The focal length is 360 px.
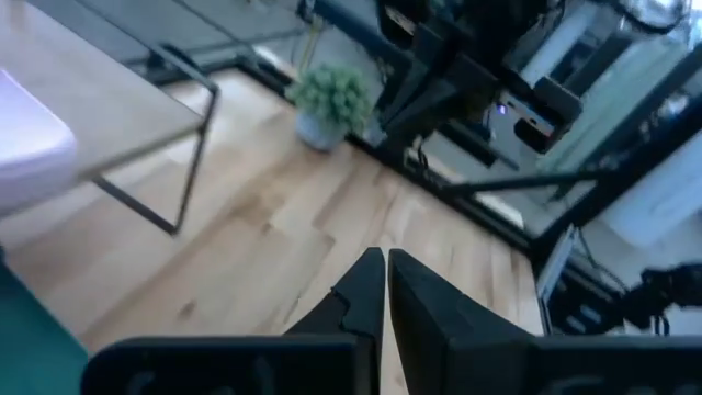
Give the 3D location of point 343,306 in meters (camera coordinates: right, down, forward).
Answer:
(-0.002, 0.020, 0.068)

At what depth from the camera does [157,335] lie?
0.318m

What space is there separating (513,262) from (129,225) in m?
0.695

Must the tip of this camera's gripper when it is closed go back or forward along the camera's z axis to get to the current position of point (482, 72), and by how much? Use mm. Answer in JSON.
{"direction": "forward", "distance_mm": 148}

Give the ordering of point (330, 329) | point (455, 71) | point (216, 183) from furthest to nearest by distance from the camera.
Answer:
point (216, 183), point (455, 71), point (330, 329)

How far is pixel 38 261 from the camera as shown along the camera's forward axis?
31.5 cm

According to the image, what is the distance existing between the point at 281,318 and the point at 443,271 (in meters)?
0.311

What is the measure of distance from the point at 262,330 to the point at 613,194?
577mm

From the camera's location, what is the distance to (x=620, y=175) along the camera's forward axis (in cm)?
56.0

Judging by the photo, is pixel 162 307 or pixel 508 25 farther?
pixel 162 307

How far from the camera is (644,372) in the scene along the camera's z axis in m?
0.035

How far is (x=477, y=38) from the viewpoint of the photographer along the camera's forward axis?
0.253 metres

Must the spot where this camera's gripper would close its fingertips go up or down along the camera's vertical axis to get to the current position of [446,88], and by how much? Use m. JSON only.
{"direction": "up", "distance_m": 0.106}

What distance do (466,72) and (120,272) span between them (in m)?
0.364

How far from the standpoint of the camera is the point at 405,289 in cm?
8.1

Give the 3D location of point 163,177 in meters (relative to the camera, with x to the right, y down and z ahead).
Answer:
(-0.258, -0.032, 0.479)

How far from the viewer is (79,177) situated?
0.737ft

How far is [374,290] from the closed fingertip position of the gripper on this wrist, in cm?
3.4

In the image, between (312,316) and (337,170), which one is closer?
(312,316)

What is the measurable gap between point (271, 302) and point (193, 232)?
0.426 ft

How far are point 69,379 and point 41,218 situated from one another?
7.14 inches

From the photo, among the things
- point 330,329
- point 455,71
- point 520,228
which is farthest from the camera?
point 520,228

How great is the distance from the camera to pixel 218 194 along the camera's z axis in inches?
19.94

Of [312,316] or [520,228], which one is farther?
[520,228]

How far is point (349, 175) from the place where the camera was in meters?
0.741

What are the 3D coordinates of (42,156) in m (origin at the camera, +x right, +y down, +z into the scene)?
(-0.169, -0.024, 0.191)

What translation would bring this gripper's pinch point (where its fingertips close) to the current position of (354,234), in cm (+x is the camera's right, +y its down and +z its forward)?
(-0.9, 3.8, 49.5)
